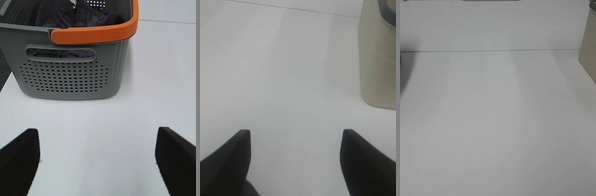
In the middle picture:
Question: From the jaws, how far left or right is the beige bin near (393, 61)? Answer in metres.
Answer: right by 0.165

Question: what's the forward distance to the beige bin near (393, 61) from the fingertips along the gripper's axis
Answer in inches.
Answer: 8.9

